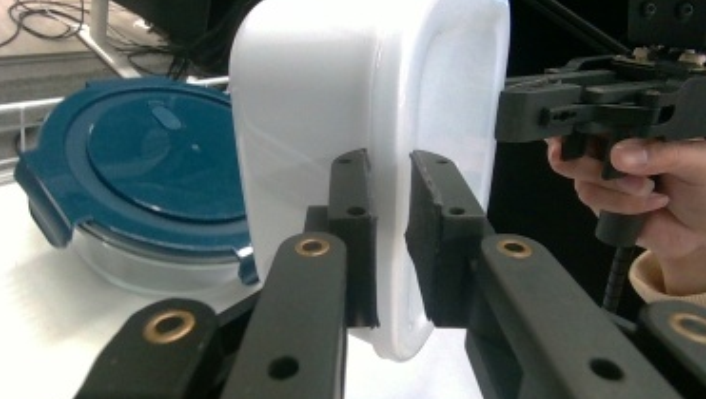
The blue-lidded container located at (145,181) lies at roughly 0.215 m from the camera.
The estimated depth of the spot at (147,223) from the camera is 0.200 m.
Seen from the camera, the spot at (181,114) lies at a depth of 0.265 m.
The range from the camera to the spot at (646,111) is 0.172 m.
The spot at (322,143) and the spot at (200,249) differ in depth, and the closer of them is the spot at (322,143).
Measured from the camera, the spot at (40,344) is 0.200 m away.
